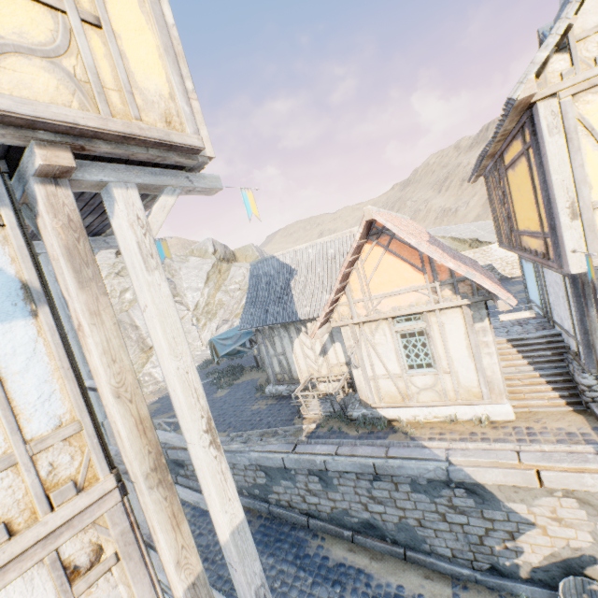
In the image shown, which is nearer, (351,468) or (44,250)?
(44,250)

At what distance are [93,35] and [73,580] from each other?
460 centimetres

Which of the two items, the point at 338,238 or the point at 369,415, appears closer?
the point at 369,415

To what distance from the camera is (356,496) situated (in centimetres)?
844

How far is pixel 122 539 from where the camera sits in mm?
2666

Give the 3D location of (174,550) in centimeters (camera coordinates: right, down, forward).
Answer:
(-118, 239, 283)

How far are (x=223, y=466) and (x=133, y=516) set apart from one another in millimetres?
924

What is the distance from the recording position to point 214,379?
64.3 feet

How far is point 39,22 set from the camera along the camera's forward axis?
2.33m

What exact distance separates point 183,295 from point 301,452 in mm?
29668

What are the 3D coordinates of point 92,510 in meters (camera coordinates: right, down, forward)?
(-1.75, 1.78, 2.52)

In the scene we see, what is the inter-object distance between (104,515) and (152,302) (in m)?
1.92

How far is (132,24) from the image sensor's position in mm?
2947

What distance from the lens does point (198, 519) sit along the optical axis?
1013 cm

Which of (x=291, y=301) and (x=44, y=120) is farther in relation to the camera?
(x=291, y=301)

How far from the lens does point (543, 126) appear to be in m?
5.14

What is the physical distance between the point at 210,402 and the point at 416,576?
11.2 metres

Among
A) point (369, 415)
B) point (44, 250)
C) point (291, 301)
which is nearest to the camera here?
point (44, 250)

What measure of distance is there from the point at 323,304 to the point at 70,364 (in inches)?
398

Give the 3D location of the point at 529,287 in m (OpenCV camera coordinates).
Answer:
(8.97, -0.46, 11.65)

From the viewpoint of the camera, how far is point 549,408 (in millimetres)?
7859

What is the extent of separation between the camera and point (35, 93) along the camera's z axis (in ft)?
7.34

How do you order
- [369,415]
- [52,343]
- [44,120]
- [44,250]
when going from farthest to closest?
[369,415], [44,250], [52,343], [44,120]
